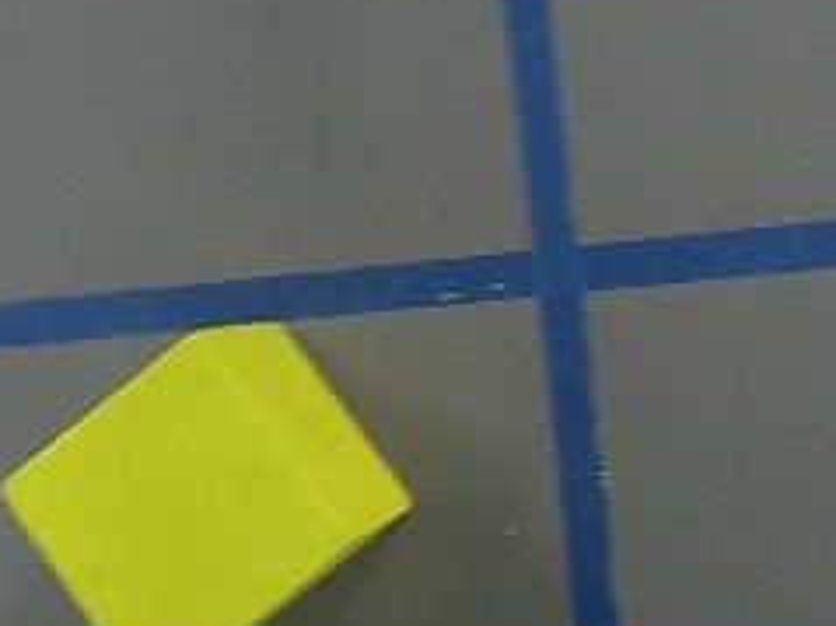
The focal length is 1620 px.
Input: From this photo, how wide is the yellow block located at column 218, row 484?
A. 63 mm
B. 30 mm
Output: A. 63 mm
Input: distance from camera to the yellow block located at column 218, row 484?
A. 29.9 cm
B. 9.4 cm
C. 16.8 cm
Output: A. 29.9 cm
